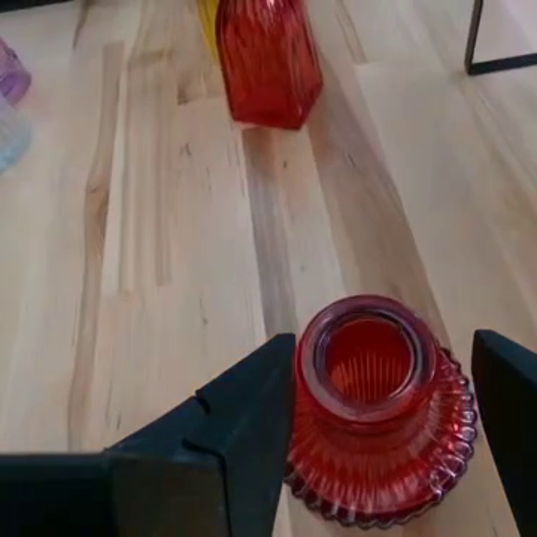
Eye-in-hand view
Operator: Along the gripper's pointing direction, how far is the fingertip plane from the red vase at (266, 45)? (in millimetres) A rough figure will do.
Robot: 214 mm.
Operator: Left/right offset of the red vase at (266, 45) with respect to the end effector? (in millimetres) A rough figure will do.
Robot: Left 55 mm.
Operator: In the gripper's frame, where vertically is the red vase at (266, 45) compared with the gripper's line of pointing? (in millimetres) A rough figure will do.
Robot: Up 79 mm.
